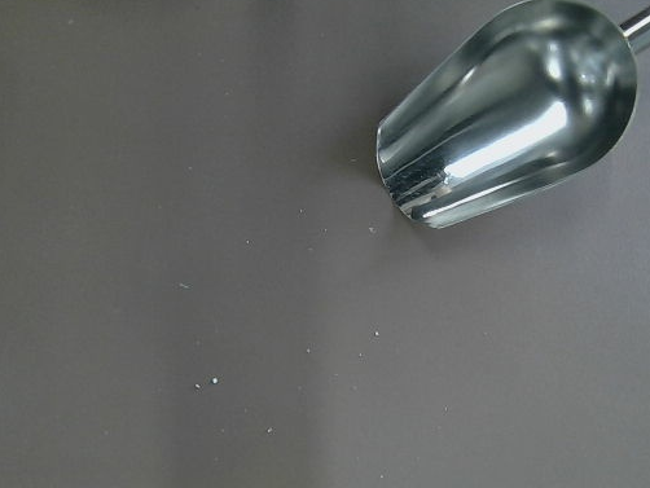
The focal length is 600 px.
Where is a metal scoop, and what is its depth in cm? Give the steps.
Location: (535, 97)
Endpoints: (503, 12), (617, 141)
Span in pixels = √((617 − 503)² + (141 − 12)²) = 172 px
True span ≈ 9.3 cm
Distance from the camera = focal length × true span / span in pixels = 600 × 9.3 / 172 = 32.4 cm
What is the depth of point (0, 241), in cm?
36.6
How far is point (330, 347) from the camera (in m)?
0.36
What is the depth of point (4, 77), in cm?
36.5
